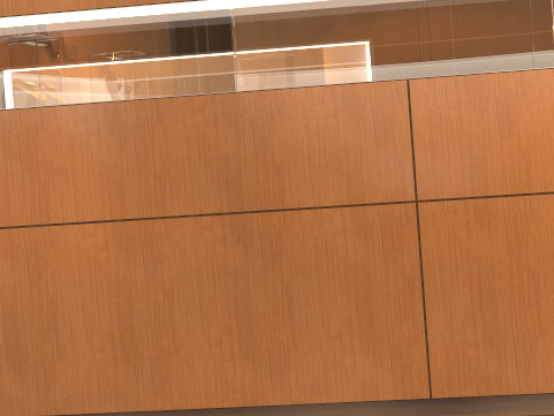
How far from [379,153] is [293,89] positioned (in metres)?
0.45

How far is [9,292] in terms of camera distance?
14.4 ft

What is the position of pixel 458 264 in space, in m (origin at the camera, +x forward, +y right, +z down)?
(4.42, 0.75, 0.23)

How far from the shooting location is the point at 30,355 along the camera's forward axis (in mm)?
4424

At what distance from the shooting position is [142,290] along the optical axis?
174 inches

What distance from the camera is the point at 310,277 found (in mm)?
4418

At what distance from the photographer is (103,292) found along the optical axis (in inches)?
173

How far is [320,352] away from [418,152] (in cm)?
94

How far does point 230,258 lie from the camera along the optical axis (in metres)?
4.40

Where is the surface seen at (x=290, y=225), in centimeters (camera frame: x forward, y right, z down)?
(440, 6, 7)

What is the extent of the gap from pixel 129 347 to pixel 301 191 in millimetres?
999

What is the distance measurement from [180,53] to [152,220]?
0.73 metres

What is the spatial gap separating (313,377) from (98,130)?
4.58 feet

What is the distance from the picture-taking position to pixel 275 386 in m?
4.46

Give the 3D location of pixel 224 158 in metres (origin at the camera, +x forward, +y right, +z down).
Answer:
(4.37, -0.23, -0.21)

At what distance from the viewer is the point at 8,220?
437 cm

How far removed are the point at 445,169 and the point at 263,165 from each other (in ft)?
2.49

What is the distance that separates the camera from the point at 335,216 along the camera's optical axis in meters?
4.40
